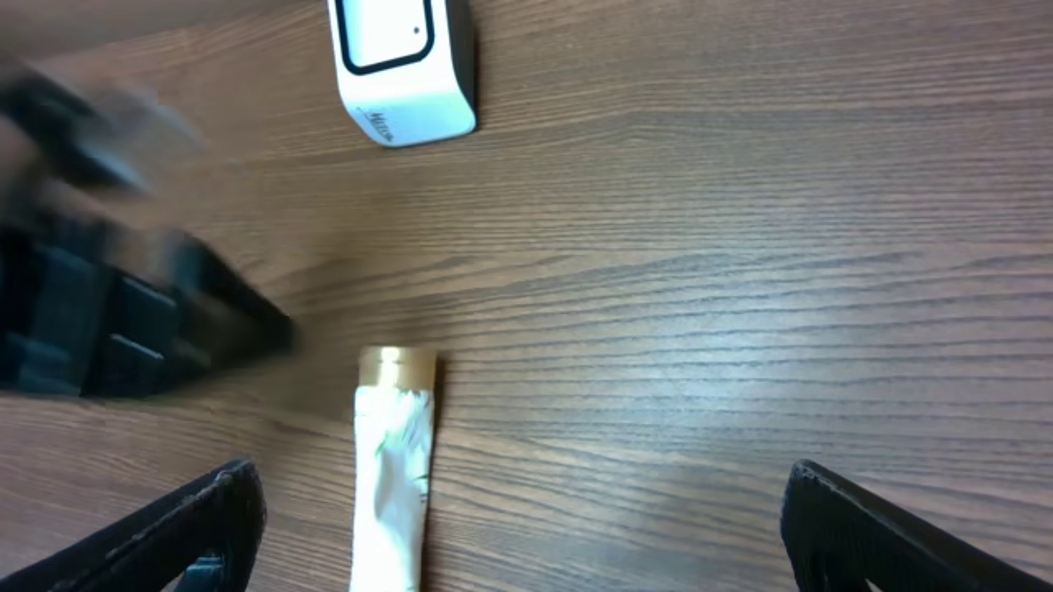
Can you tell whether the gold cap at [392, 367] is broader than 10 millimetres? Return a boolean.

true

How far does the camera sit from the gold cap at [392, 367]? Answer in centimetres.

32.8 centimetres, roughly.

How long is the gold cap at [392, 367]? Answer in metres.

Around 0.048 metres, longest side.

